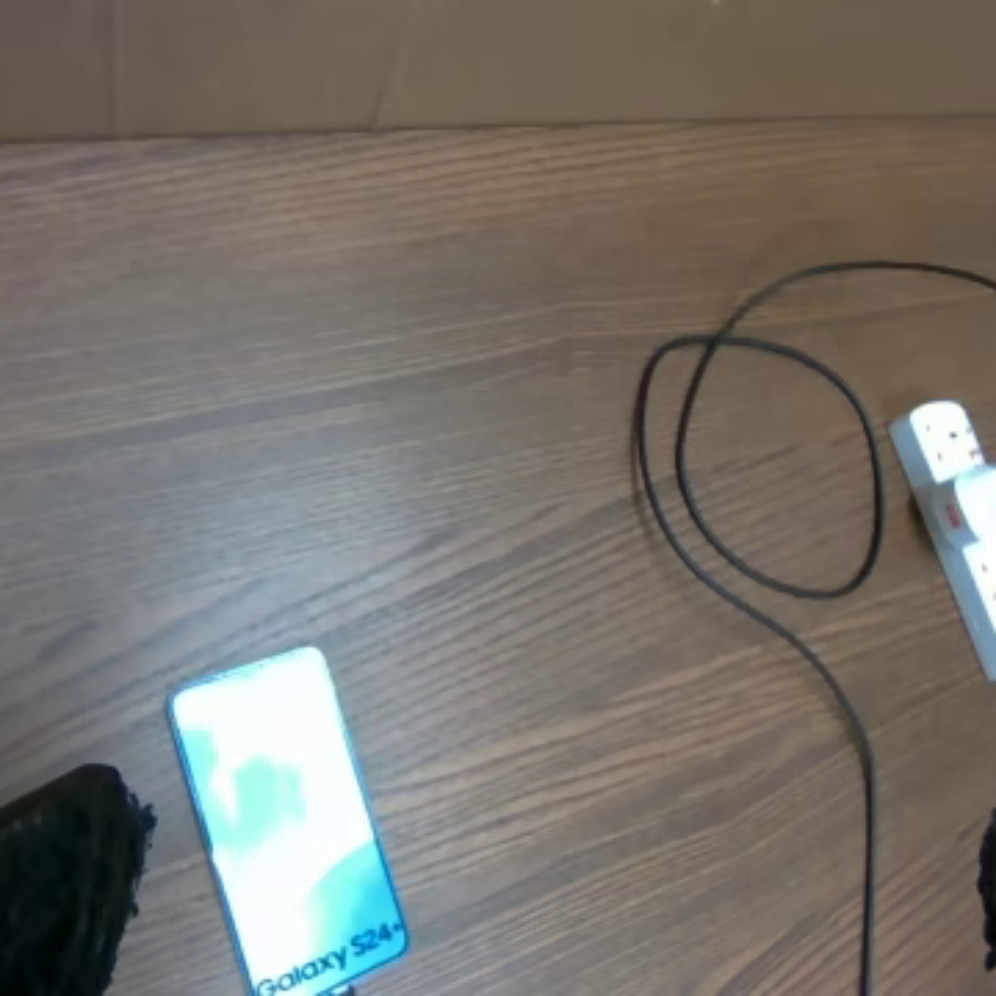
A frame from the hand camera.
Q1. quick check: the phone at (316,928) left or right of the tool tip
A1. left

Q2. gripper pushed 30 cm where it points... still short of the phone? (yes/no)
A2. No

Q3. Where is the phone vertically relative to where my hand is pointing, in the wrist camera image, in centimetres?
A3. 30.1 down

